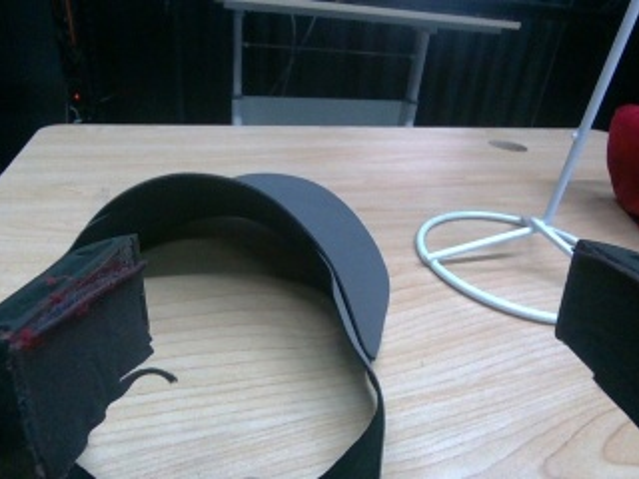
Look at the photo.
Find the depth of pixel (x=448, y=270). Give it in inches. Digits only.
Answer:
10.9
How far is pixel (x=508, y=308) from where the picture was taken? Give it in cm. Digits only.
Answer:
24.1
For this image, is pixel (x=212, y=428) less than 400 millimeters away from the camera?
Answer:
Yes
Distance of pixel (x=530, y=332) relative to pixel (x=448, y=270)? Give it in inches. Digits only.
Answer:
2.5
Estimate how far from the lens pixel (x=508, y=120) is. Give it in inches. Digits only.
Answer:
102.5
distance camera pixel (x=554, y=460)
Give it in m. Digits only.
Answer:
0.164
